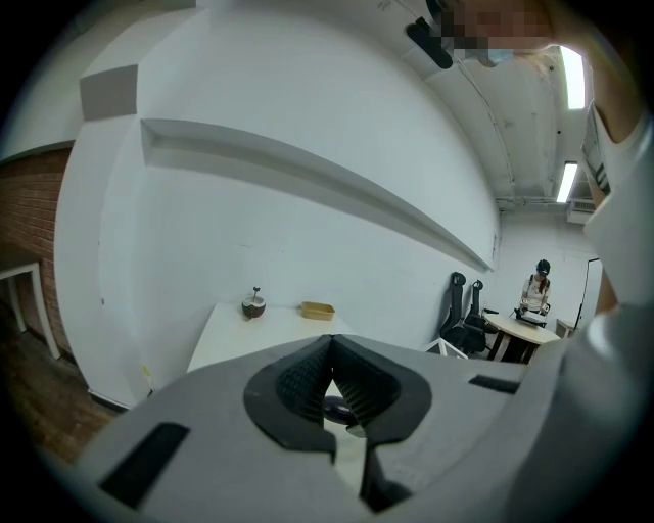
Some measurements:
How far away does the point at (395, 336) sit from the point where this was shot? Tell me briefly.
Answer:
130.1cm from the camera.
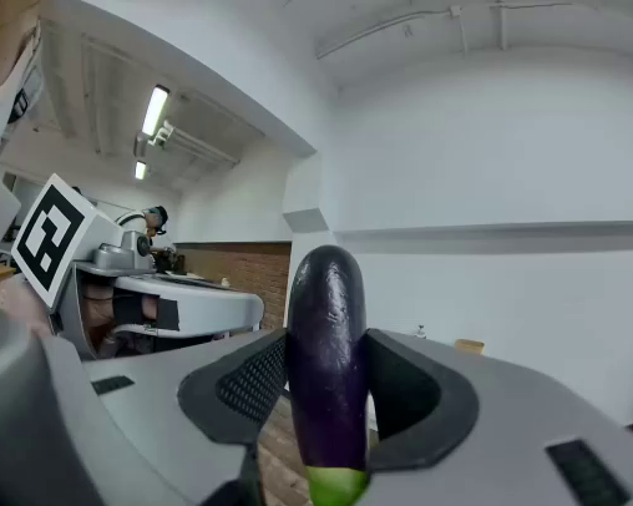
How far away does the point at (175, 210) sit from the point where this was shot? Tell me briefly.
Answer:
534.9cm from the camera.
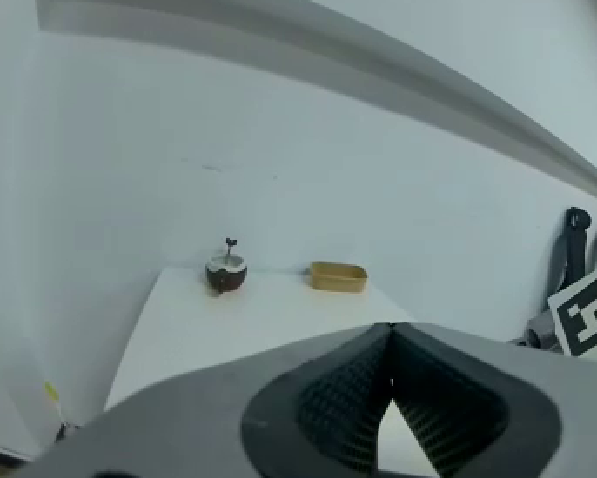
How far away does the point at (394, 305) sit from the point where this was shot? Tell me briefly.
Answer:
72.1cm from the camera.
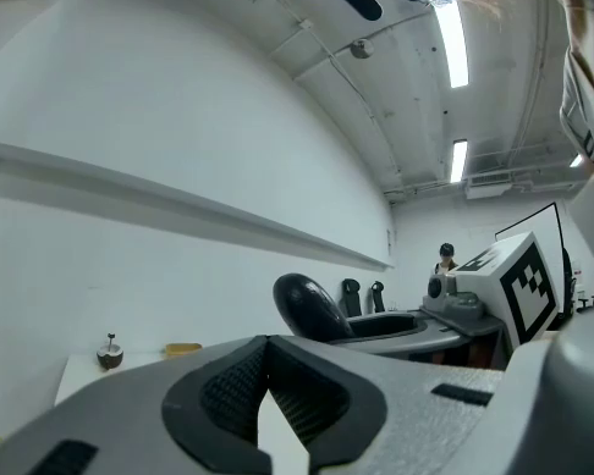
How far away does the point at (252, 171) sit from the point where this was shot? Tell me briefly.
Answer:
104.9cm from the camera.
